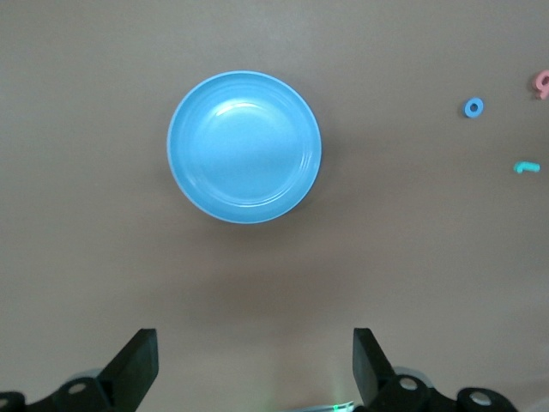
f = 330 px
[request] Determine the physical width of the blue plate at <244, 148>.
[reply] 19.5 cm.
